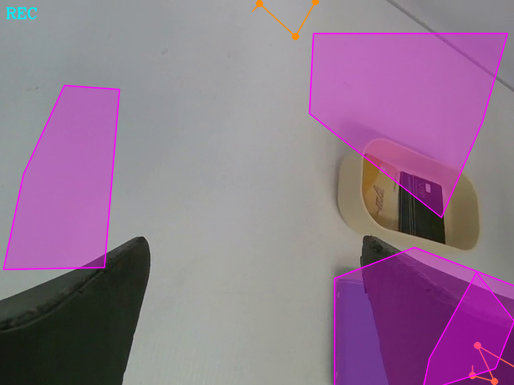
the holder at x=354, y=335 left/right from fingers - Right 0.095 meters
